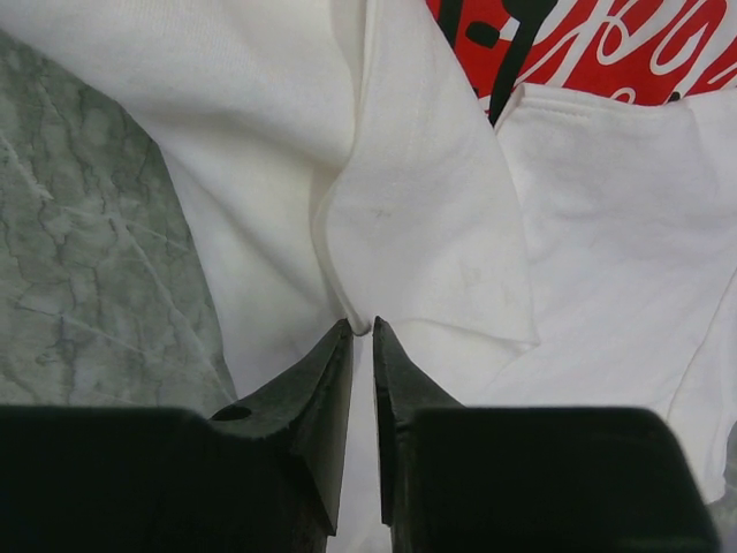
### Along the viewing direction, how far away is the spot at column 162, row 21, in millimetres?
101 millimetres

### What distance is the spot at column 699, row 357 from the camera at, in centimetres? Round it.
26 centimetres

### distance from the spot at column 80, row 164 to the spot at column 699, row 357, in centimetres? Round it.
32 centimetres

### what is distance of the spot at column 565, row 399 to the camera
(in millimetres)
242 millimetres

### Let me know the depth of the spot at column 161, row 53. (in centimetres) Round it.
10 centimetres

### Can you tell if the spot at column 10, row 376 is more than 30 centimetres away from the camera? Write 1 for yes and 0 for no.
0

